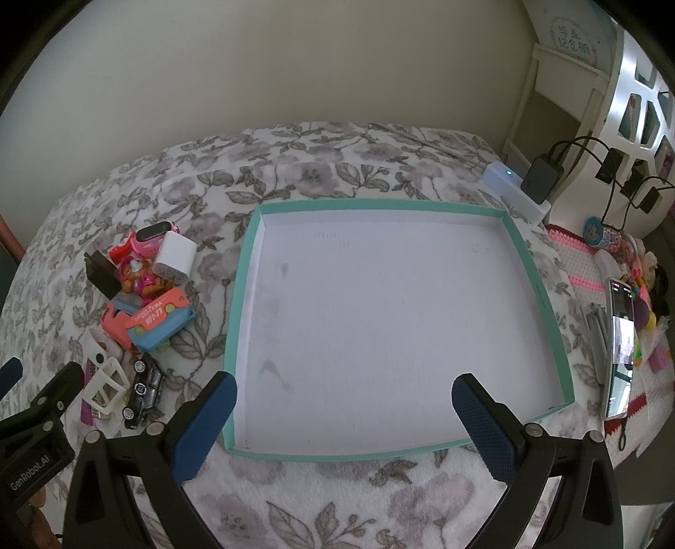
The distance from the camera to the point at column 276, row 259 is 25.5 centimeters.
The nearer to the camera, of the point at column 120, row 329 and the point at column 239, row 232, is the point at column 120, row 329.
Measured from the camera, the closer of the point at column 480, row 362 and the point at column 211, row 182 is the point at column 480, row 362.
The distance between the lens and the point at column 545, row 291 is 20.8 centimeters.
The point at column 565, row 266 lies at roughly 26.5 centimeters from the camera.
